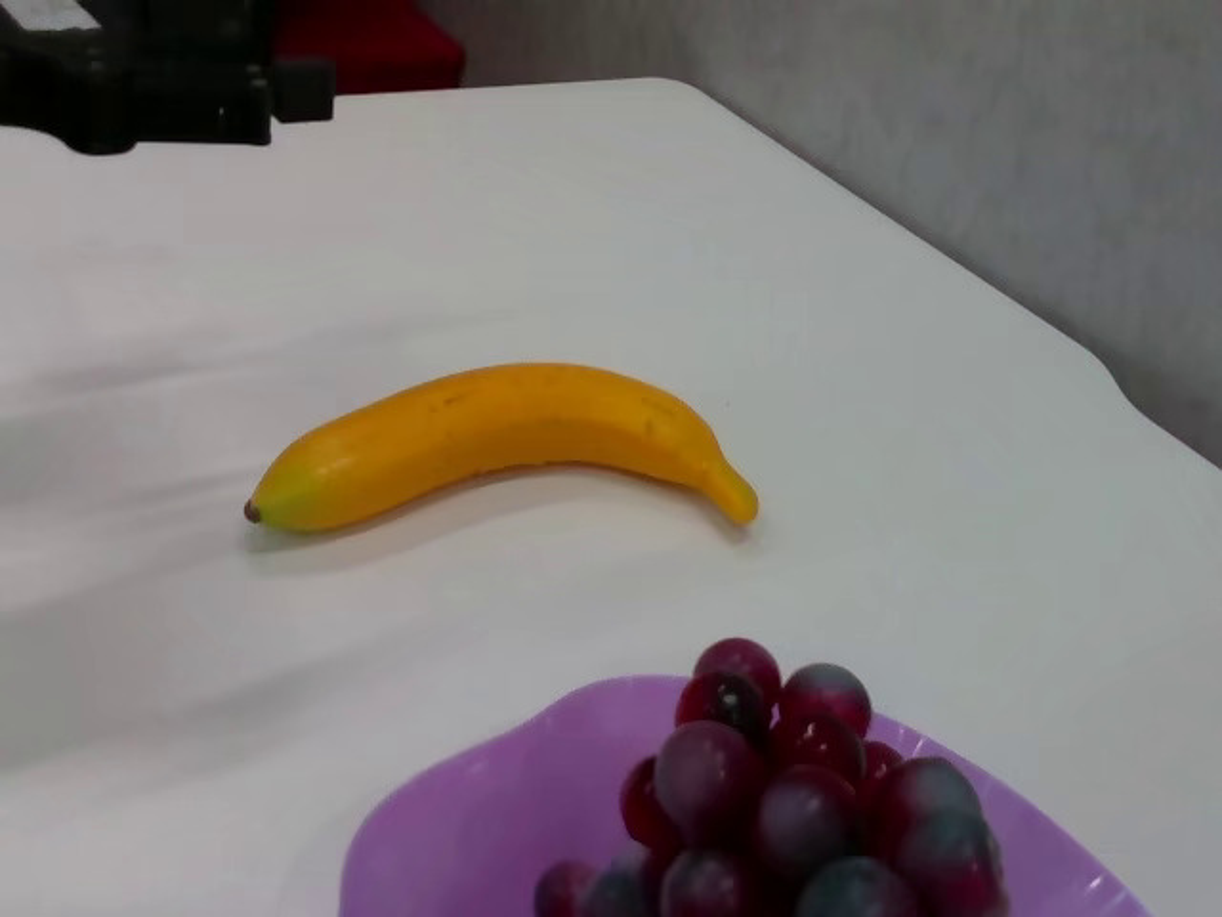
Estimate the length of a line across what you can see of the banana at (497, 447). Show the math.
True size ≈ 17.2 cm
Edges: (284, 451), (719, 443)
Apparent size = √((719 − 284)² + (451 − 443)²) = 435 px
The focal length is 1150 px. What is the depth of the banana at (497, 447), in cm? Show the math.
Depth = focal length × true size / apparent size = 1150 × 17.2 / 435 = 45.5 cm
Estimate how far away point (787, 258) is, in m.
0.677
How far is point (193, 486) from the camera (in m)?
0.448
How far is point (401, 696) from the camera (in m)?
0.386
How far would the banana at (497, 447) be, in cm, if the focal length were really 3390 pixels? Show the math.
Depth = focal length × true size / apparent size = 3390 × 17.2 / 435 = 134.0 cm
